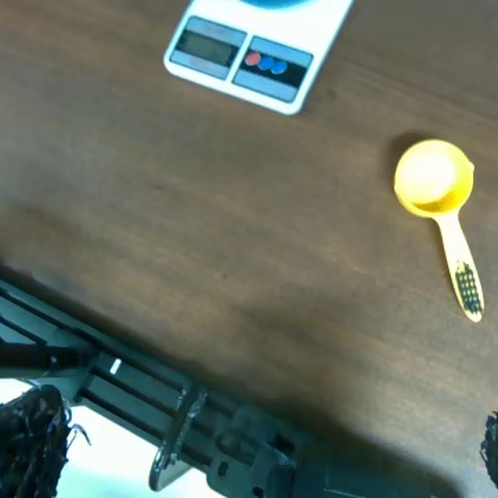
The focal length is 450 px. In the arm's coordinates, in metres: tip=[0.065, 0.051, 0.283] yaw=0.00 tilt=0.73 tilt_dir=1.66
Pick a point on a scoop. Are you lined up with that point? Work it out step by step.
Scoop: at (433, 173)
Spot straight below the gripper: (314, 393)
Offset right in the image ≈ 0.107 m
Offset up in the image ≈ 0.182 m
Image right, in the arm's axes = (cos(yaw), sin(yaw)) = (cos(0.00), sin(0.00)) = (1.000, 0.000)
Image up, in the arm's axes = (-sin(yaw), cos(yaw)) = (0.000, 1.000)
Move = offset right * image right + offset up * image up = 0.107 * (1.000, 0.000) + 0.182 * (0.000, 1.000) = (0.107, 0.182) m
Target = tip + move = (0.065, 0.051) + (0.107, 0.182) = (0.172, 0.233) m
Length of the move = sqrt(0.107^2 + 0.182^2) = 0.211 m
Lined up (within 0.02 m)? 0.211 >= 0.02, so no
